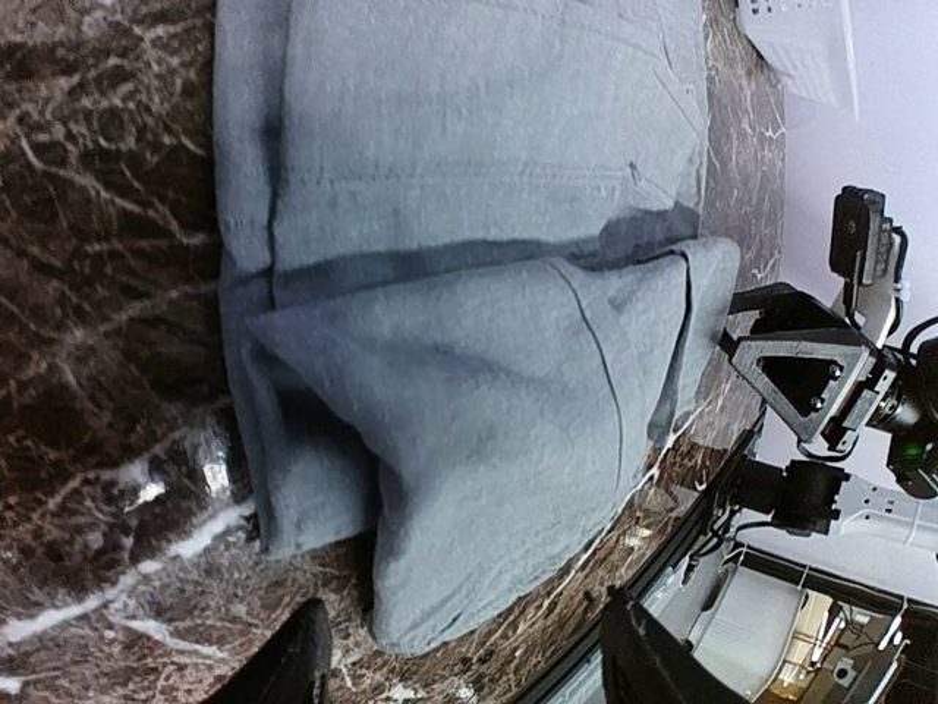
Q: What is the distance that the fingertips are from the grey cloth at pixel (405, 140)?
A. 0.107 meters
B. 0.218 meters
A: A
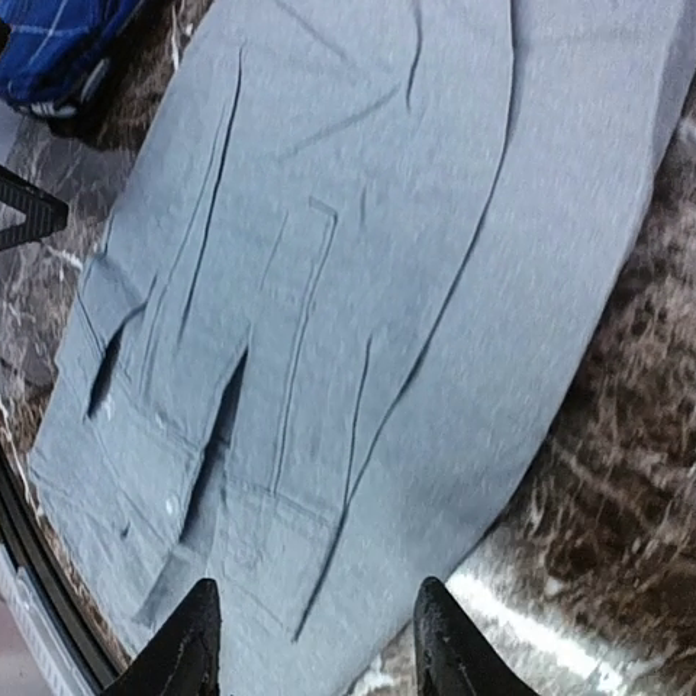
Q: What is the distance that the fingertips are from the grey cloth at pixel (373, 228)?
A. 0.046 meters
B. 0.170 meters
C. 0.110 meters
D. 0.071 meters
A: C
